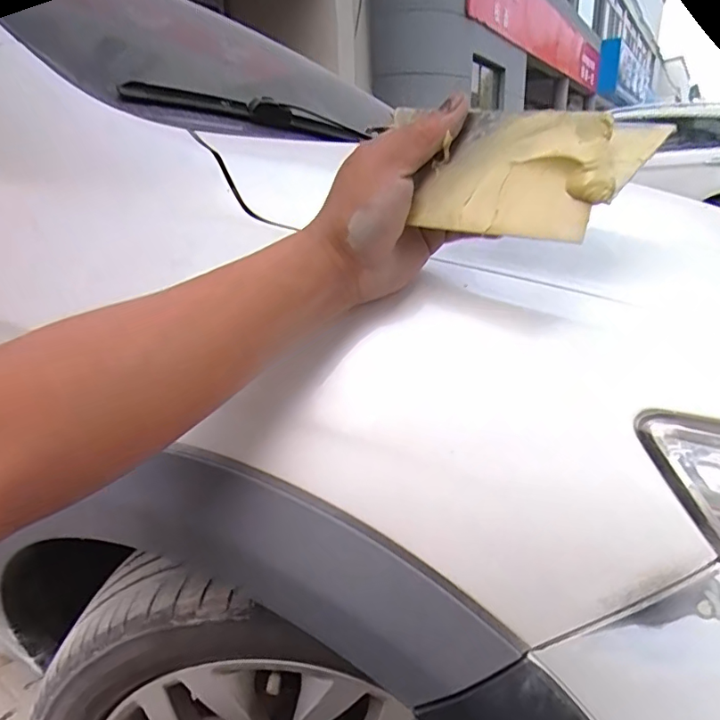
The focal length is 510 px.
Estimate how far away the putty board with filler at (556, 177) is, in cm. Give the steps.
Opposite edges: (407, 223), (672, 127)
Real span ≈ 16.6 cm
Span in pixels = sqrt((672 - 407)^2 + (223 - 127)^2) = 282 px
Distance from the camera = focal length * real span / span in pixels = 510 * 16.6 / 282 = 30.0 cm
